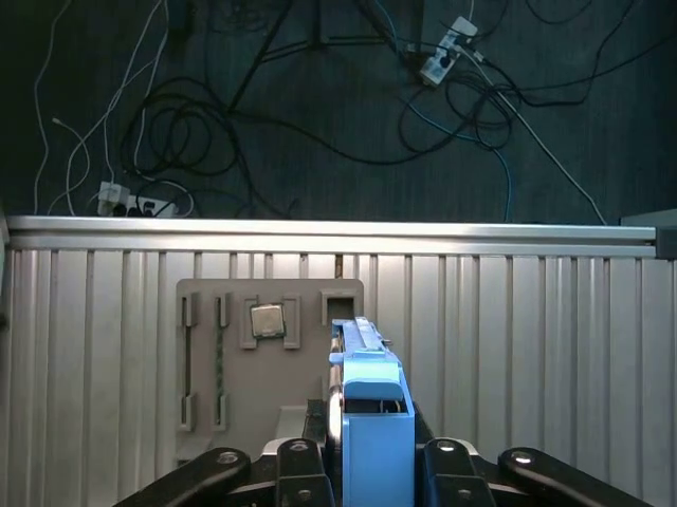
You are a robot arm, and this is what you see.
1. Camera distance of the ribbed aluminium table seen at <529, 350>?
about 49.0 centimeters
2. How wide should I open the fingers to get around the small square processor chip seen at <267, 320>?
about 3.3 centimeters
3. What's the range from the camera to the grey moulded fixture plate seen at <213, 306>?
about 45.7 centimeters
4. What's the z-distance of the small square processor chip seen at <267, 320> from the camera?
about 45.6 centimeters
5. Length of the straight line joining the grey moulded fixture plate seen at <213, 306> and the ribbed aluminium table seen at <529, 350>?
about 36.8 centimeters
